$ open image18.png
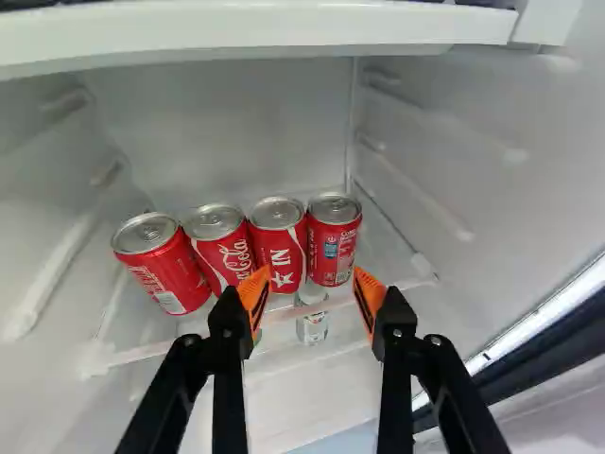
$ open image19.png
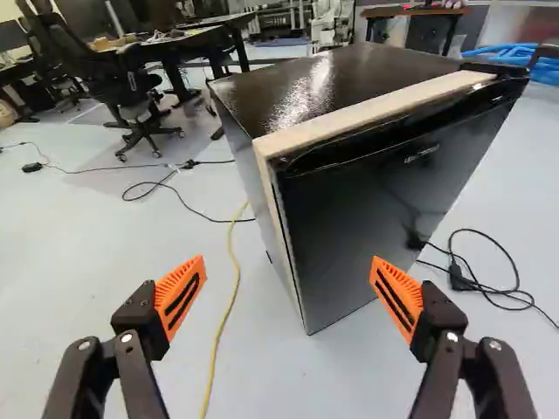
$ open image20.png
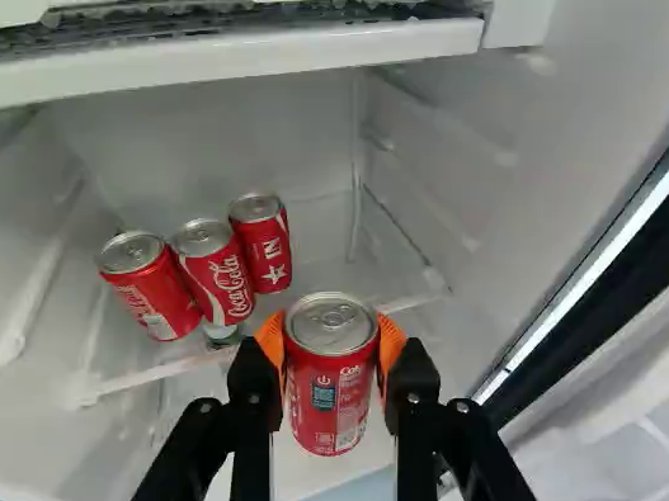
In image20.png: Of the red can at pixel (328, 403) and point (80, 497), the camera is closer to the red can at pixel (328, 403).
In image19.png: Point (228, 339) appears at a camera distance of 0.838 m.
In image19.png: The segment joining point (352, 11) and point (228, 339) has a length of 3.477 m.
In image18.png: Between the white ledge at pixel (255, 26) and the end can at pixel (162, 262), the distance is 0.183 m.
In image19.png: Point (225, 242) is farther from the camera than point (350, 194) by 0.852 m.
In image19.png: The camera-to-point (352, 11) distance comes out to 2.389 m.
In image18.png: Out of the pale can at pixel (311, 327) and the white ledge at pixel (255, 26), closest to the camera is the white ledge.
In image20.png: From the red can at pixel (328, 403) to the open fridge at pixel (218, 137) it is 0.396 m.
